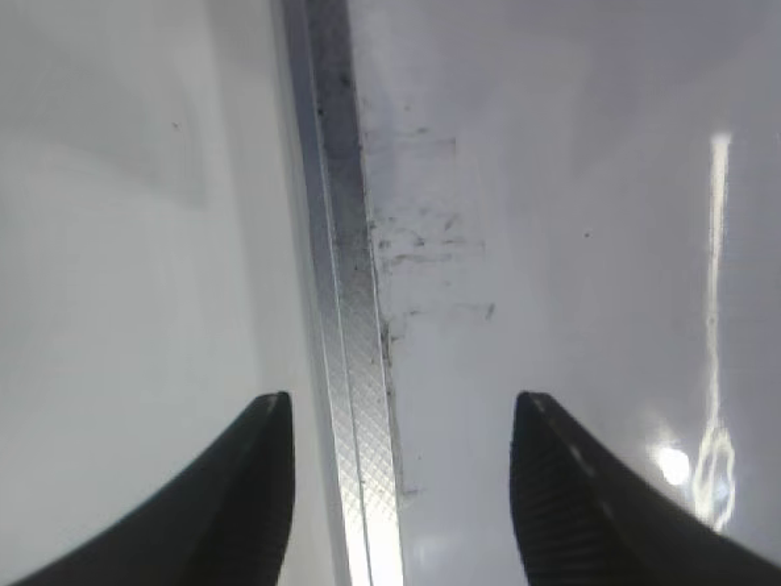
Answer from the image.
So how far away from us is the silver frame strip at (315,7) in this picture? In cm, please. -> 16 centimetres or so.
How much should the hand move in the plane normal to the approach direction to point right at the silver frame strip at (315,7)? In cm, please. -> The gripper should go 2 centimetres left and 8 centimetres up.
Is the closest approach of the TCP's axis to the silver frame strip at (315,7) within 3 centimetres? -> No
